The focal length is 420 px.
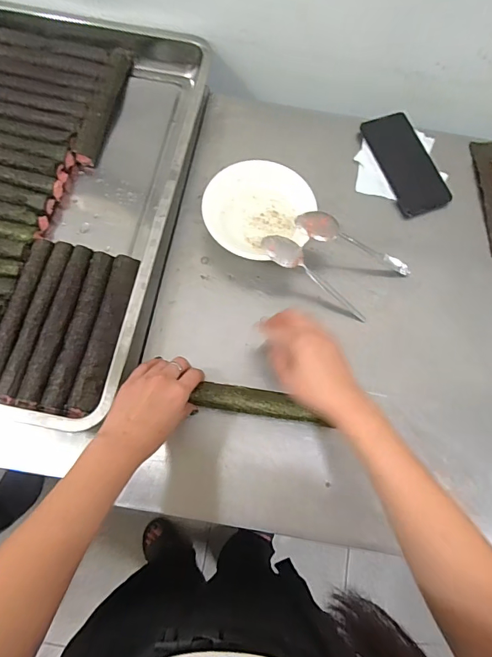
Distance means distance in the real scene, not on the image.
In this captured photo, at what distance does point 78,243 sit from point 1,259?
93mm

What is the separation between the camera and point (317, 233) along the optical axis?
53.8cm

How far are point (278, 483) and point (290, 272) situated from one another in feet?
0.874

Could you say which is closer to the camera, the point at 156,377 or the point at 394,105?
the point at 156,377

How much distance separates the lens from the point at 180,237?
22.76 inches

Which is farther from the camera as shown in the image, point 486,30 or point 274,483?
point 486,30

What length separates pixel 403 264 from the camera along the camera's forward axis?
1.879ft

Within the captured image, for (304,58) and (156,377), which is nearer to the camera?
(156,377)

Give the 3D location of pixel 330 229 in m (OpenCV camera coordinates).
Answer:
(0.108, -0.126, 0.539)

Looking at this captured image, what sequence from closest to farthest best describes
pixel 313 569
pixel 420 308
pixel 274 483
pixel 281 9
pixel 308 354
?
pixel 308 354
pixel 274 483
pixel 420 308
pixel 281 9
pixel 313 569

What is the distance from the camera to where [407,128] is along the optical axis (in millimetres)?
642

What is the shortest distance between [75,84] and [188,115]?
0.622 feet

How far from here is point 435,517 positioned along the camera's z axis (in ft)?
1.101

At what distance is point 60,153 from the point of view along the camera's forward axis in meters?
0.577

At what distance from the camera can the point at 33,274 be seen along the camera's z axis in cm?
52.2

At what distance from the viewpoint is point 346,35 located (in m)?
0.648

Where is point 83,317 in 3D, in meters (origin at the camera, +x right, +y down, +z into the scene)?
(-0.197, -0.014, 0.511)

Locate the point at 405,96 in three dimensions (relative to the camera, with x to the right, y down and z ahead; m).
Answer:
(0.251, -0.364, 0.661)

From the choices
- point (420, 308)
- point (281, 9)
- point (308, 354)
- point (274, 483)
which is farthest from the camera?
point (281, 9)

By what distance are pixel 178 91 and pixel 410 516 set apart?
2.134 ft

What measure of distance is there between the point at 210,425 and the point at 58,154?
419 mm

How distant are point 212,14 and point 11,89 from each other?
319mm

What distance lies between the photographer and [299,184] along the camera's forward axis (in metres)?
0.574
